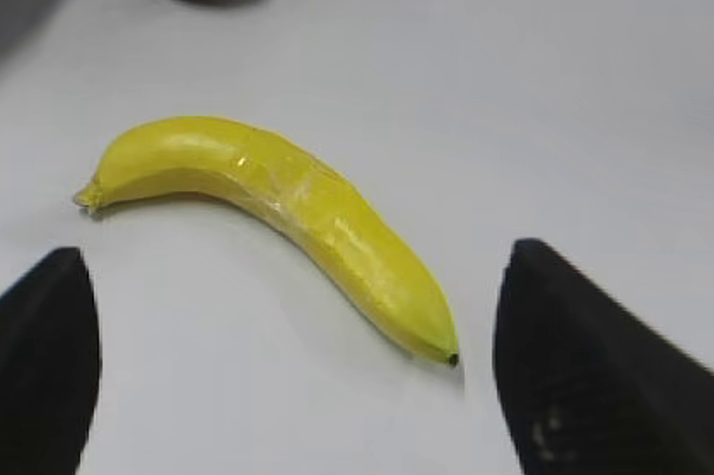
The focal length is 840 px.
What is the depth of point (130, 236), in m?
0.37
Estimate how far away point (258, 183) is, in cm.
36.2
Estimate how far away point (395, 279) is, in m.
0.34
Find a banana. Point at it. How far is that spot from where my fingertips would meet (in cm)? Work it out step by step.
Where the fingertips would meet: at (303, 315), depth ≈ 12.1 cm
Banana: at (229, 161), depth ≈ 36.6 cm
Forward = object depth − fingertip depth = 36.6 − 12.1 = 24.5 cm
Right of the fingertips ≈ -3.5 cm
Down from the fingertips ≈ -1.6 cm
Straight-line distance = √(forward² + right² + down²) = √(24.5² + (-3.5)² + (-1.6)²) = 24.8 cm
